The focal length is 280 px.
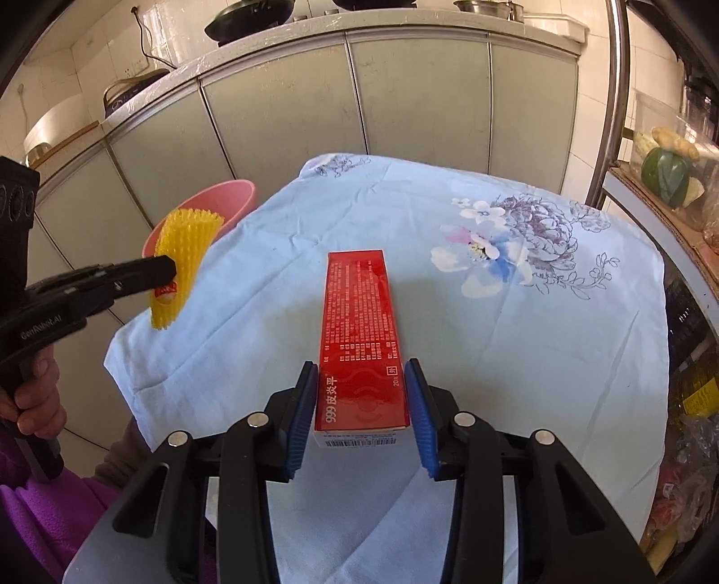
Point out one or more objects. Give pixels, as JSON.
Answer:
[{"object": "purple sleeve", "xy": [56, 513]}]

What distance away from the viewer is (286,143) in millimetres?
656

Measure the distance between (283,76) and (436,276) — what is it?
25.65 inches

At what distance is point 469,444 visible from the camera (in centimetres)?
6.5

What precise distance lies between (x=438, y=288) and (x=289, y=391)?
16.4cm

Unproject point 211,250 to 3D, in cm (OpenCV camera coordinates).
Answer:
(-18.3, -5.7, 30.5)

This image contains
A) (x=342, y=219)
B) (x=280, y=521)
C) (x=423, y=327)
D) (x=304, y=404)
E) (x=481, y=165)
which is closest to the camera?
(x=304, y=404)

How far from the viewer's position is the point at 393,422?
105 mm

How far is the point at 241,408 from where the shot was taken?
0.179m

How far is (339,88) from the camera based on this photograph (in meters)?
0.557

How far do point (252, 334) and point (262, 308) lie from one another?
28mm

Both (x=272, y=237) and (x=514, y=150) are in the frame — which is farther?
(x=514, y=150)

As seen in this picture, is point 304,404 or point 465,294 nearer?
point 304,404

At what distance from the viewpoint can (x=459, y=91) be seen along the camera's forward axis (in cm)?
57.3

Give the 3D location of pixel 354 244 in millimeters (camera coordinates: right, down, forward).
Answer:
(-6, -53, 277)

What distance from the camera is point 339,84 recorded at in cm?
54.9

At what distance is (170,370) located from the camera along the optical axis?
20.6 centimetres

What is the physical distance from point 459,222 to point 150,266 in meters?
0.279
